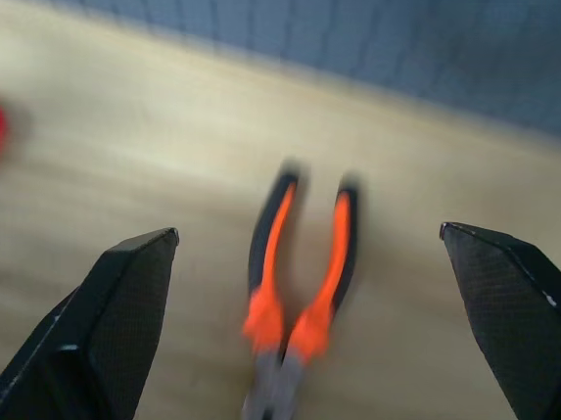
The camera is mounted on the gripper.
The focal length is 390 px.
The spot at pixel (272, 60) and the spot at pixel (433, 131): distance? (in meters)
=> about 0.118 metres
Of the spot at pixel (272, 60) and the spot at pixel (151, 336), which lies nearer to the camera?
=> the spot at pixel (151, 336)
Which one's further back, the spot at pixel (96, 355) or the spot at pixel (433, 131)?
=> the spot at pixel (433, 131)
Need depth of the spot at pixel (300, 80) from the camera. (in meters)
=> about 0.260 metres
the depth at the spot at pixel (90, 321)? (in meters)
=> about 0.062 metres
